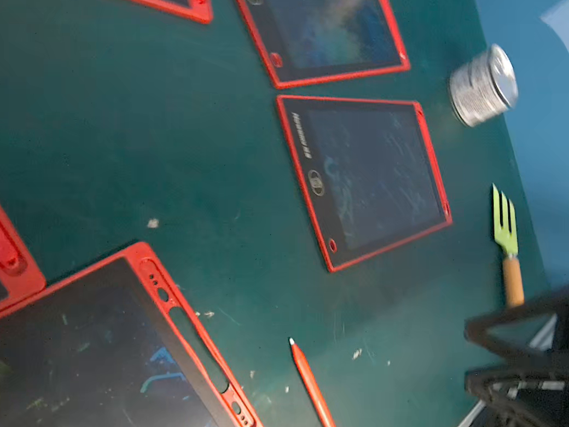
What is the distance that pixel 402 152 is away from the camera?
0.401 metres

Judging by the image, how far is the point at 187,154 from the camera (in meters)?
0.260

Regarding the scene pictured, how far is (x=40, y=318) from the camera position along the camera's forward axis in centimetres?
19.1

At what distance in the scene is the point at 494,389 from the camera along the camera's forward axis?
19.5 centimetres

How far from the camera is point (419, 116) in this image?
43.8cm

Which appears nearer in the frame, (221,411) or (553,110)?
(221,411)

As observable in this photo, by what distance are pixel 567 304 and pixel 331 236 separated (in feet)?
0.585

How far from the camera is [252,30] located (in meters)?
0.319

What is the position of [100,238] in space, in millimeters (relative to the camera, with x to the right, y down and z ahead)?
(-99, 15, 219)

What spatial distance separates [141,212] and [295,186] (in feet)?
0.389

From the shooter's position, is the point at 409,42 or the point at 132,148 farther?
the point at 409,42

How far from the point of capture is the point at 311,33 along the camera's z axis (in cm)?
35.9

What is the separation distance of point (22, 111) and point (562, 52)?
690mm

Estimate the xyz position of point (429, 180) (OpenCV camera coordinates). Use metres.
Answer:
(0.171, -0.035, 0.420)

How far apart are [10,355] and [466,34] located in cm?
64.5

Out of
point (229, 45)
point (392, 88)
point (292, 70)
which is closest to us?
point (229, 45)

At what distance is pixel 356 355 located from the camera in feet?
0.973

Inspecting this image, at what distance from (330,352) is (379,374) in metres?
0.061

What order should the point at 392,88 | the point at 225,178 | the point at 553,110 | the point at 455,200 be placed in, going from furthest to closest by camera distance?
the point at 553,110
the point at 455,200
the point at 392,88
the point at 225,178

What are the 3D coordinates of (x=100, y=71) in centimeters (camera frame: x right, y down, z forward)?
(-10.3, -7.4, 24.4)

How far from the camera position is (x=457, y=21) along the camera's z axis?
1.839 feet

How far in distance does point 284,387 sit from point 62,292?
14.6 cm
